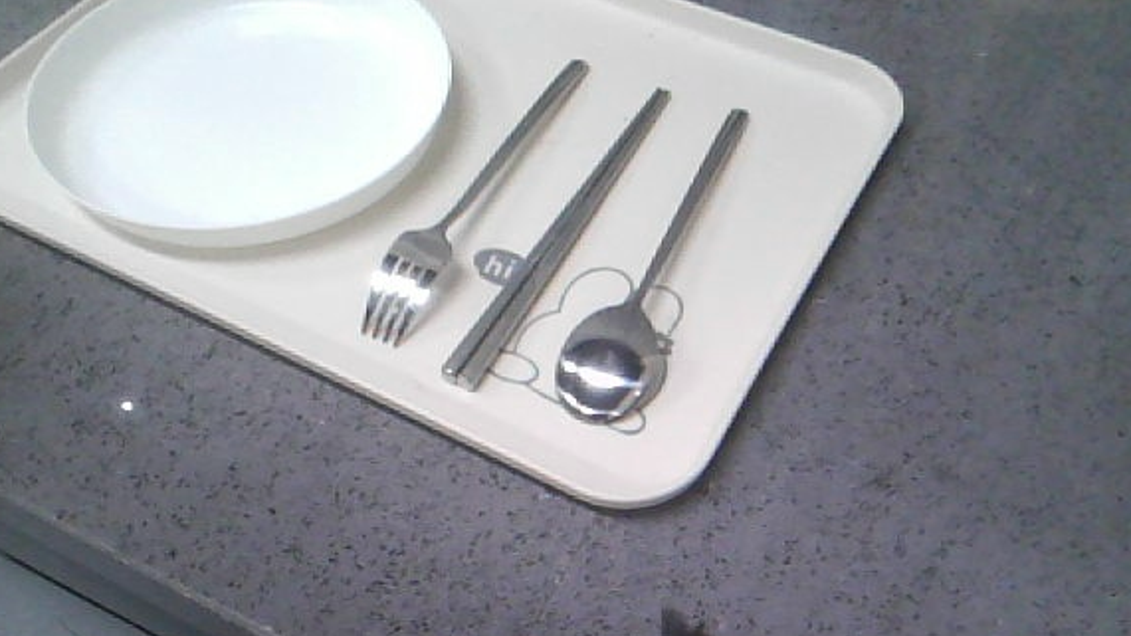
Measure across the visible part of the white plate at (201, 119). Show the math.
Real size ≈ 17.7 cm
Edge pixels: (28, 120), (436, 120)
Size in the image = 436 − 28 = 408 px
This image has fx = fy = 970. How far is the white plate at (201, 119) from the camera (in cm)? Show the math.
Depth = focal length × real size ÷ size in the image = 970 × 17.7 ÷ 408 = 42.1 cm
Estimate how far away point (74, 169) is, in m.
0.422
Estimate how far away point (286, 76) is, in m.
0.457
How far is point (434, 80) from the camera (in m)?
0.439
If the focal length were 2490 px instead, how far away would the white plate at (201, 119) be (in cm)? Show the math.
Depth = focal length × real size ÷ size in the image = 2490 × 17.7 ÷ 408 = 108.0 cm
